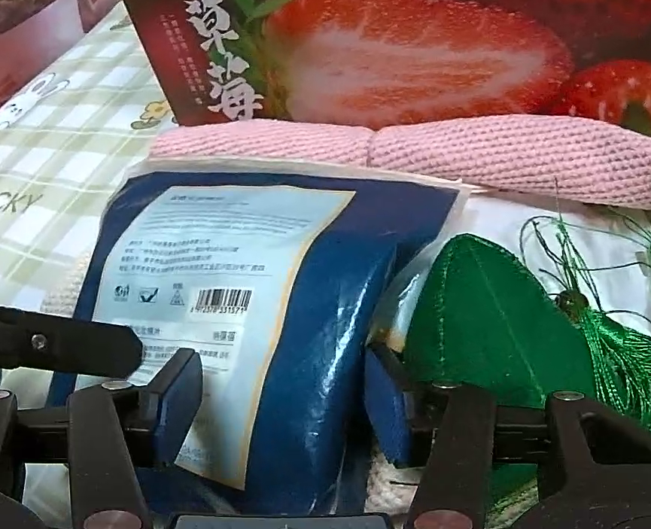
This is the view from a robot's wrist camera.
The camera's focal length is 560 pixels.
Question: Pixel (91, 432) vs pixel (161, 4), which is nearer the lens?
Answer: pixel (91, 432)

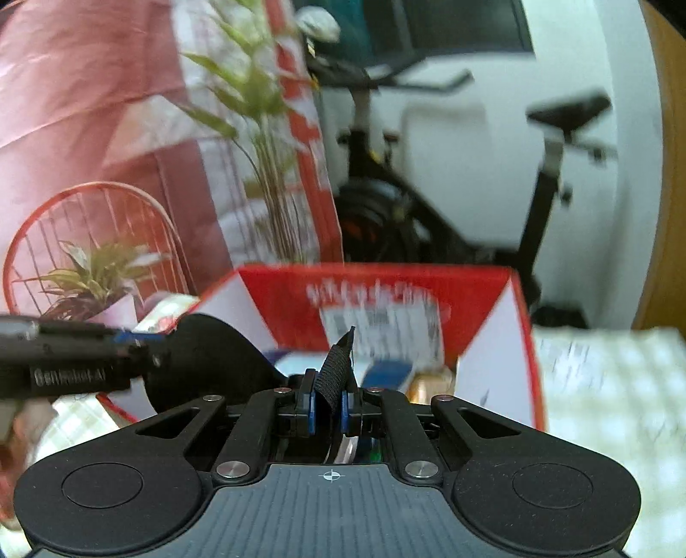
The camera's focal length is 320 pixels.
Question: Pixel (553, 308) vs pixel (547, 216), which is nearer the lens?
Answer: pixel (547, 216)

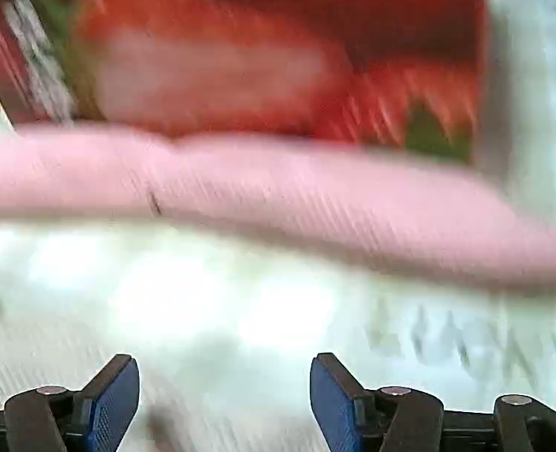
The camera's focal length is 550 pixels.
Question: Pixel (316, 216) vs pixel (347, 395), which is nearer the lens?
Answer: pixel (347, 395)

